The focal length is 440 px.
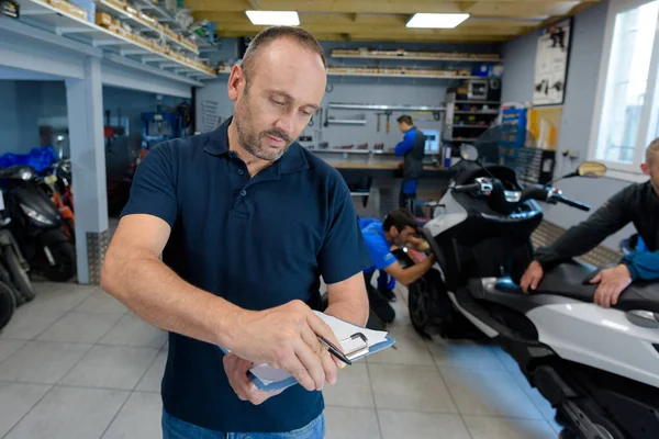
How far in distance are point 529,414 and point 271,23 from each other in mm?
5816

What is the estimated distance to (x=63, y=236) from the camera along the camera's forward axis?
423 centimetres

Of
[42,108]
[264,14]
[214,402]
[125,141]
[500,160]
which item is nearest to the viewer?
[214,402]

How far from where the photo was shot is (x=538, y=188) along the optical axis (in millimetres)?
2600

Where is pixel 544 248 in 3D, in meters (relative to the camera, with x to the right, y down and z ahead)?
(1.15, 0.16, 2.38)

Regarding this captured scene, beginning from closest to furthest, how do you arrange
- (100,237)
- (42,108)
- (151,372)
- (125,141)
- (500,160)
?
(151,372), (500,160), (100,237), (42,108), (125,141)

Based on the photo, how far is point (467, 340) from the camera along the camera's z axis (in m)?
3.40

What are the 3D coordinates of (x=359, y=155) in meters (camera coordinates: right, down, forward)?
(0.57, -1.21, 8.37)

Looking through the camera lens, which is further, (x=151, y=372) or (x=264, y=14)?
(x=264, y=14)

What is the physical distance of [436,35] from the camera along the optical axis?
23.8 ft

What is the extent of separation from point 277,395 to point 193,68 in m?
5.50

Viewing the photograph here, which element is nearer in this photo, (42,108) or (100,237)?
(100,237)

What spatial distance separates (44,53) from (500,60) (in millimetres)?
6629

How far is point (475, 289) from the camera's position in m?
2.82

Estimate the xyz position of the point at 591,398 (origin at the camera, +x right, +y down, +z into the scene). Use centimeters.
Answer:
(113, 78, 192)

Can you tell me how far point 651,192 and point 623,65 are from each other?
2898 millimetres

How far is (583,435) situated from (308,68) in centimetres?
196

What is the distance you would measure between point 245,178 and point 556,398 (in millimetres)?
1837

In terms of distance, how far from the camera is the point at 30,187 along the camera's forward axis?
13.7ft

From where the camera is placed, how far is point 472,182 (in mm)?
2932

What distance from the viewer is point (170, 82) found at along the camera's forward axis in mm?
6582

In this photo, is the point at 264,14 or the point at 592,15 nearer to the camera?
the point at 592,15

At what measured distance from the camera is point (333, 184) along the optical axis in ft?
3.50
